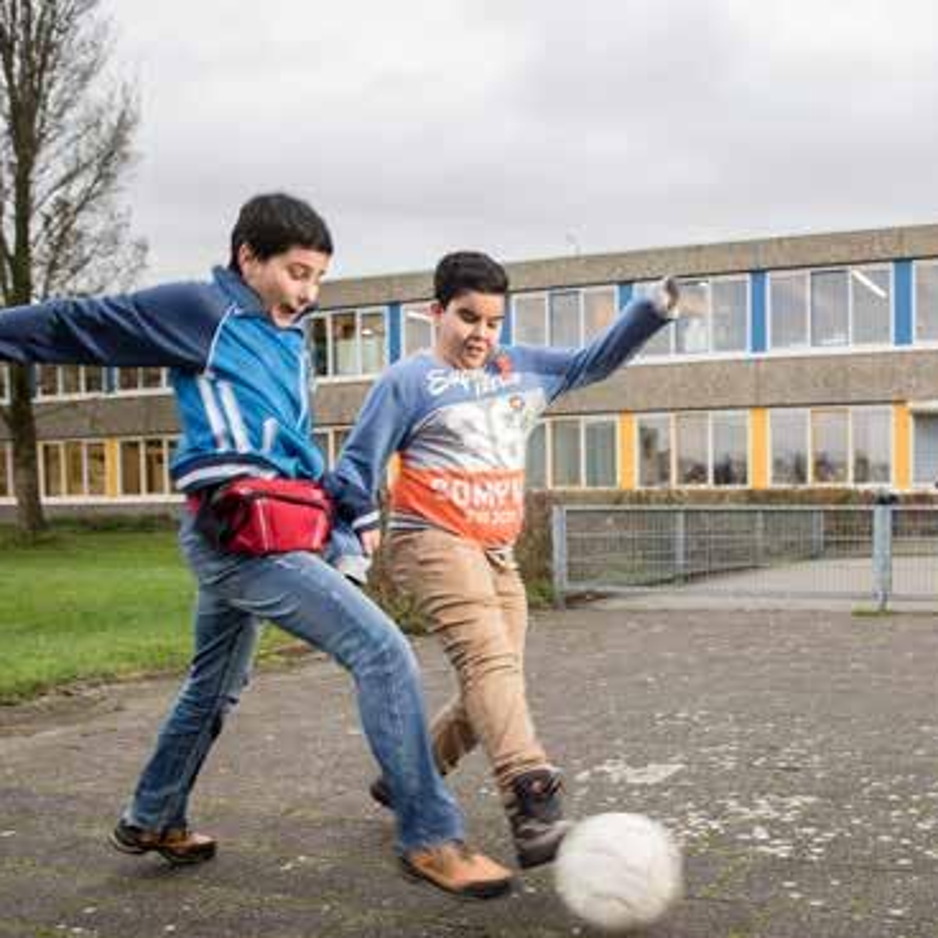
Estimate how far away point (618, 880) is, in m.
3.260
